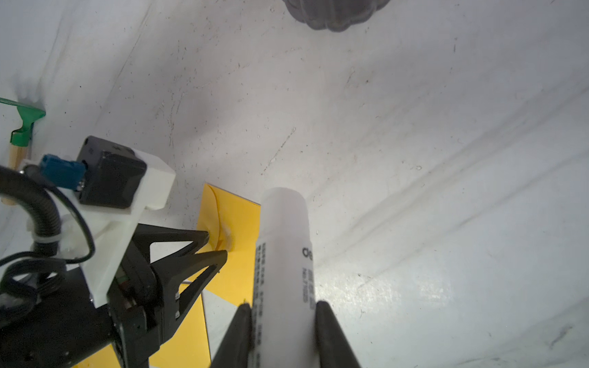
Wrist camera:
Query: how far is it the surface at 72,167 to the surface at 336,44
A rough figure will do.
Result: 20cm
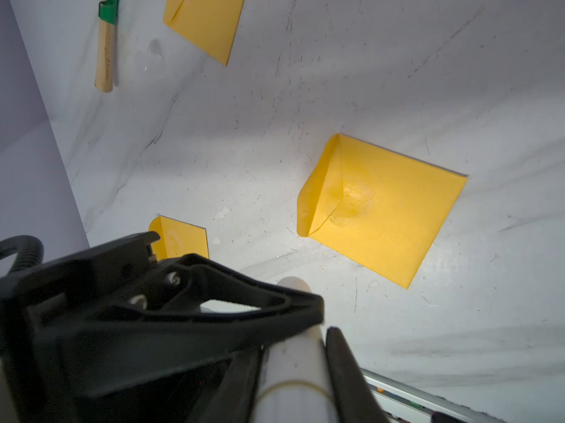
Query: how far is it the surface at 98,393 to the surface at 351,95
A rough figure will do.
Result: 23cm
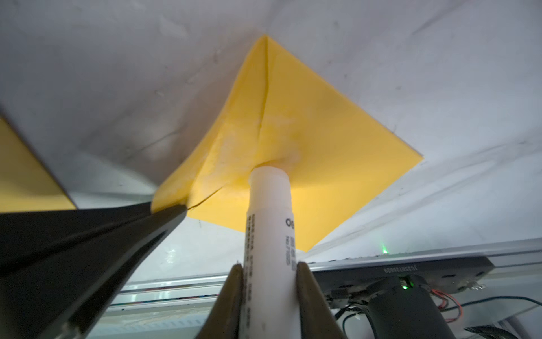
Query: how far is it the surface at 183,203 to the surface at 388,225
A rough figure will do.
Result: 16cm
